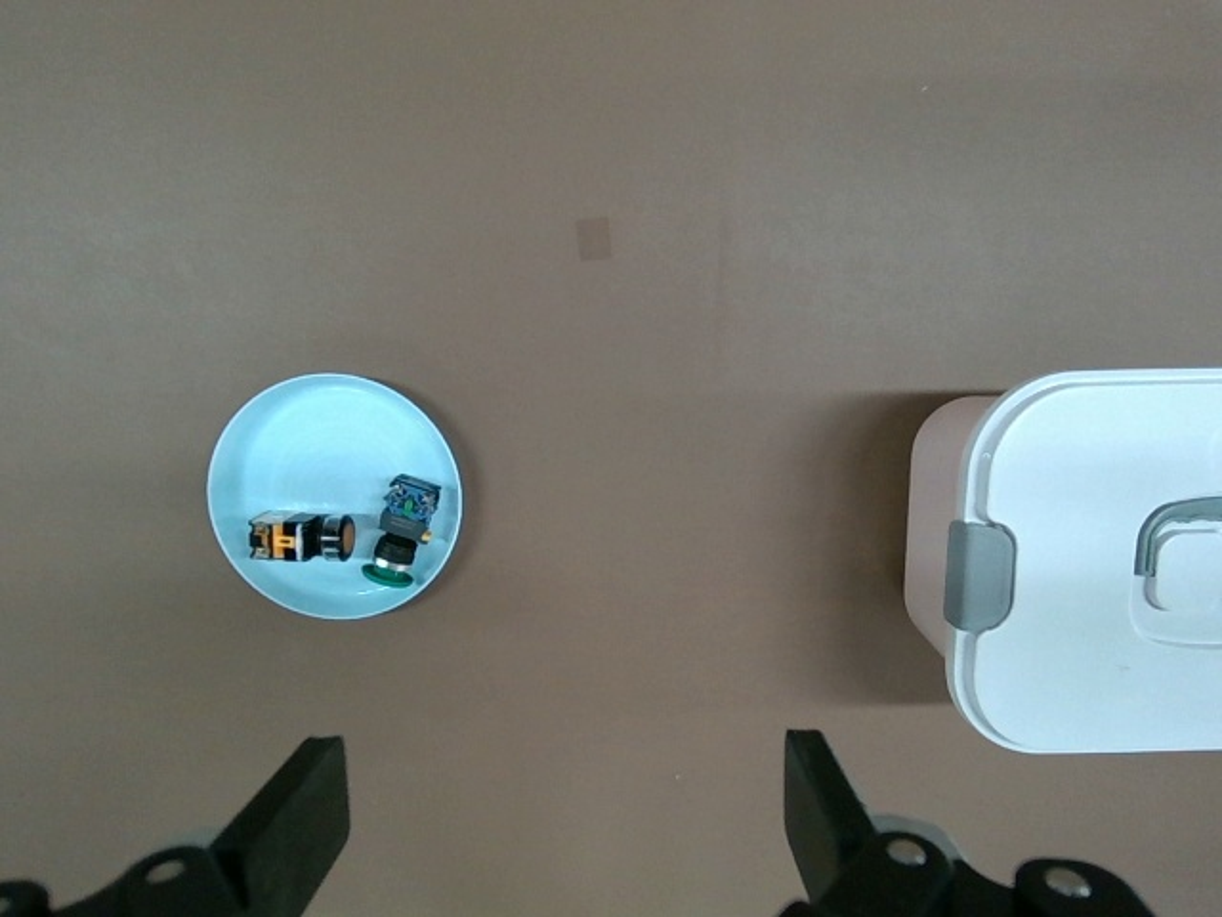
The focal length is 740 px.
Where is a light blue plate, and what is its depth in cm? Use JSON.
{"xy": [319, 444], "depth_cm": 54.8}
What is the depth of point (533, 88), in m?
0.52
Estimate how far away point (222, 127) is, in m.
0.51
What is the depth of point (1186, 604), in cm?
43.2
